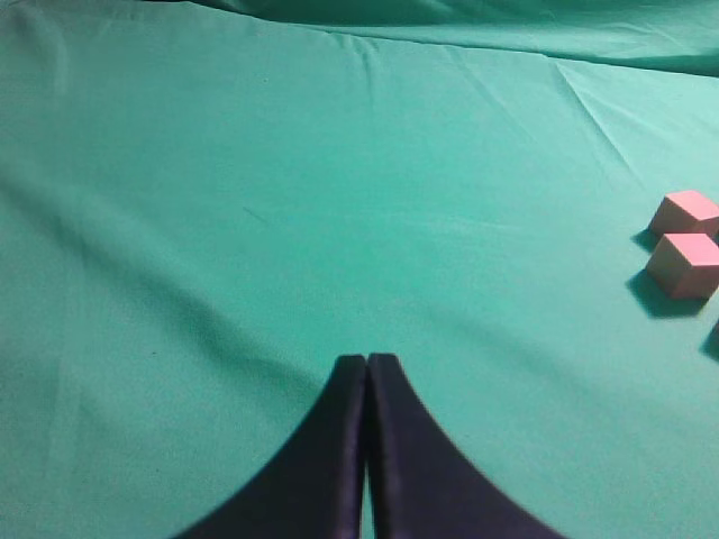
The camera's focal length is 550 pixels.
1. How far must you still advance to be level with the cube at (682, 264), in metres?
0.208
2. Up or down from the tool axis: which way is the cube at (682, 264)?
down
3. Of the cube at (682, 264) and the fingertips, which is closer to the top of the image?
the cube at (682, 264)
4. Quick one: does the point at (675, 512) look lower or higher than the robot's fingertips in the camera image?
lower
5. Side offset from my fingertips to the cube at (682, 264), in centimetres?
right by 18.9
